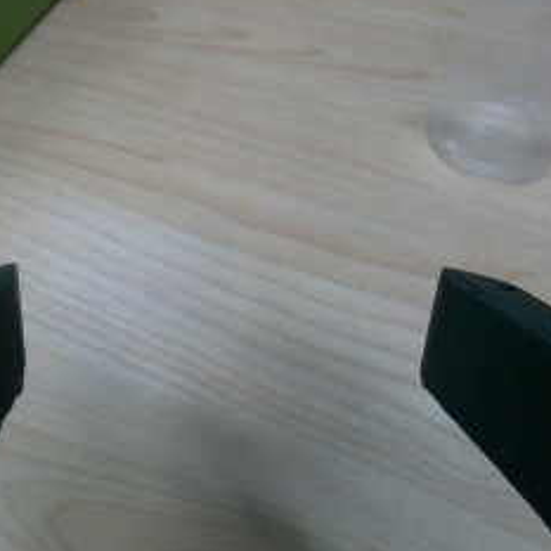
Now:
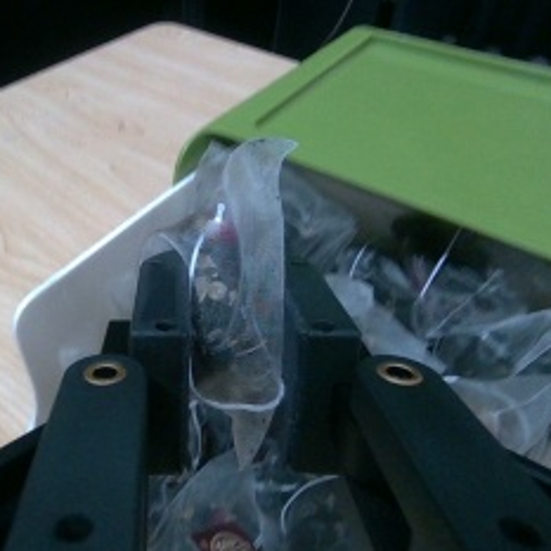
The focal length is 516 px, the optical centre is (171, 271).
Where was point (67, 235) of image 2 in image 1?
out of view
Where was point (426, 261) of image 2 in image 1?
out of view
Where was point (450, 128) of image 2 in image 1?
out of view
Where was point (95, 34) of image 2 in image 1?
out of view
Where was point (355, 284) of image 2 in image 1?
out of view
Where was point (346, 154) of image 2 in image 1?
out of view
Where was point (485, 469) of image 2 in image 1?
on the gripper
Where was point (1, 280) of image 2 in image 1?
out of view
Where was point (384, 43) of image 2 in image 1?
out of view
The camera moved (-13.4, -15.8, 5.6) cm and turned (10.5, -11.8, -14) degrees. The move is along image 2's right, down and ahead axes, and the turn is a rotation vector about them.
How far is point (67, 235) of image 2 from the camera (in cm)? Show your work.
Match in image 1: out of view, so can't triangulate
Estimated depth ≈ 34.1 cm
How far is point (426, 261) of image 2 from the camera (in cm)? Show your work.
Match in image 1: out of view, so can't triangulate
Estimated depth ≈ 16.5 cm
